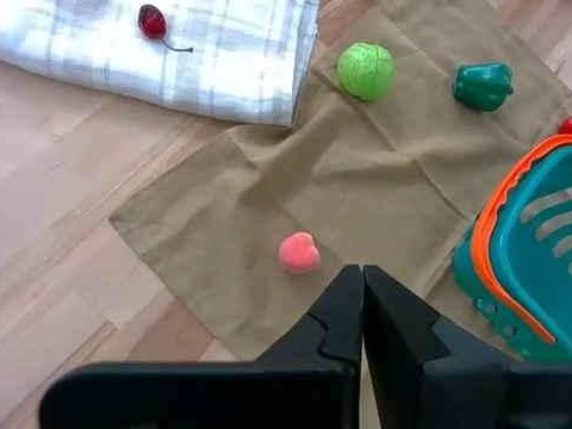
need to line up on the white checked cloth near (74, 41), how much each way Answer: left by 20.1cm, up by 8.2cm
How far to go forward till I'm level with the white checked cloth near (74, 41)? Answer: roughly 21.1cm
